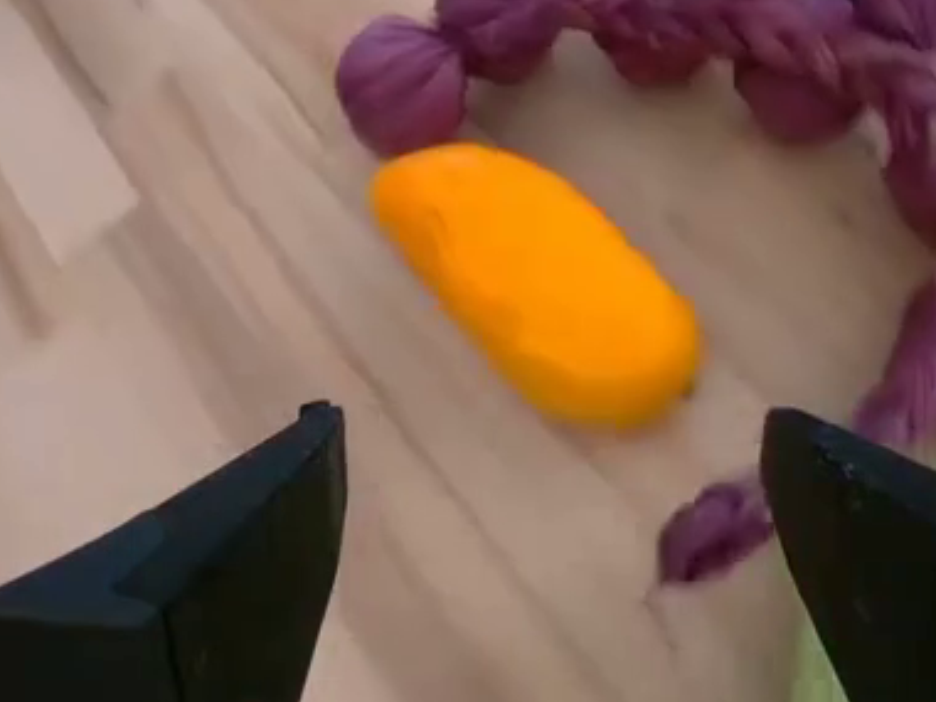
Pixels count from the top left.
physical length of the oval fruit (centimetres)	11
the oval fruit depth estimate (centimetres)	23
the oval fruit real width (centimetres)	5
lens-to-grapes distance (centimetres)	24
